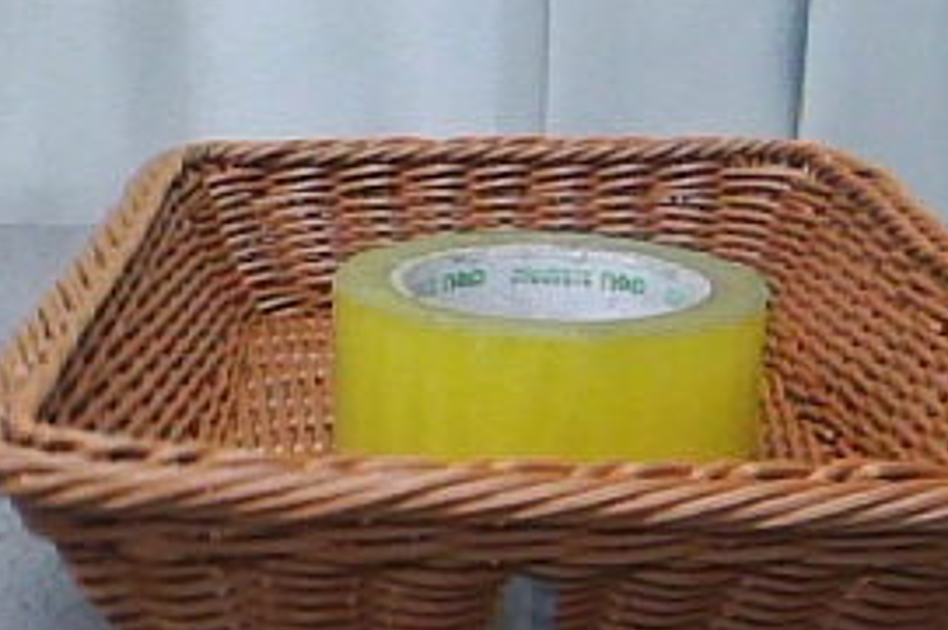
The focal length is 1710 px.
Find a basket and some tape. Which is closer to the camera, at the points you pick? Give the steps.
Basket: at (599, 582), depth ≈ 30.7 cm
Tape: at (547, 351), depth ≈ 38.7 cm
Comparison: 30.7 < 38.7
Closer to the camera: basket
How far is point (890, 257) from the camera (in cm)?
50.0
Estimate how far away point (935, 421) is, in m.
0.427
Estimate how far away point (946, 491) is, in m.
0.296
